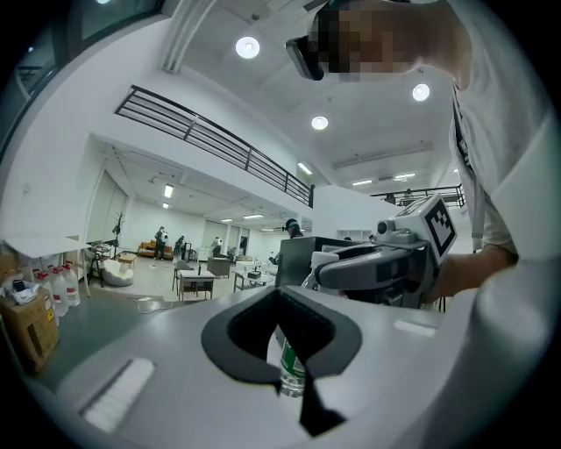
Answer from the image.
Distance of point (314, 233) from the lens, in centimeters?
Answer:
486.6 cm
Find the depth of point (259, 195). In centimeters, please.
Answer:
328.0 cm
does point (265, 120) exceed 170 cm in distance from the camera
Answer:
yes
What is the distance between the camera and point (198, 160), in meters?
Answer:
2.198 m
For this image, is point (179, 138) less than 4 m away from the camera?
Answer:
yes
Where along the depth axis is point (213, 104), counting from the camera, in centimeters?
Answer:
256.8 cm
